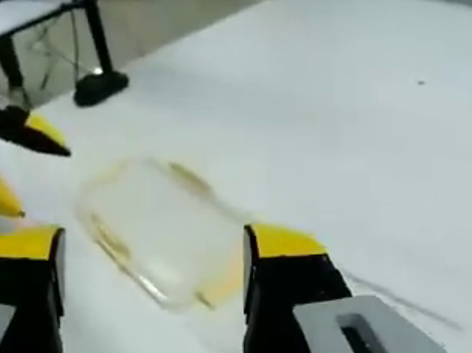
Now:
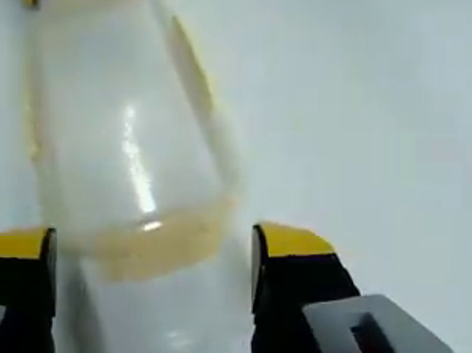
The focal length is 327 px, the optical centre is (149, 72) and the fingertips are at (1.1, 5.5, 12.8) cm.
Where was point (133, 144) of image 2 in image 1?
[184, 241]
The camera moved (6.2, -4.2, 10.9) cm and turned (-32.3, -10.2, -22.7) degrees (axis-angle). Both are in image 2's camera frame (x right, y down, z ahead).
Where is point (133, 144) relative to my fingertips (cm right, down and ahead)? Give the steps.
Same point in image 1: (184, 241)
Lens distortion: too large to triangulate
Depth ≈ 18.7 cm
Right of the camera = (x - centre x) · depth / focal length = (133 - 149) · 18.7 / 327 = -0.9 cm
Down from the camera = (y - centre y) · depth / focal length = (144 - 72) · 18.7 / 327 = 4.1 cm
From the fingertips = (right, down, depth) - fingertips = (-0.9, 4.1, 18.7) - (1.1, 5.5, 12.8) = (-2.0, -1.4, 5.9) cm
If I closed now, would that point be between the fingertips? no
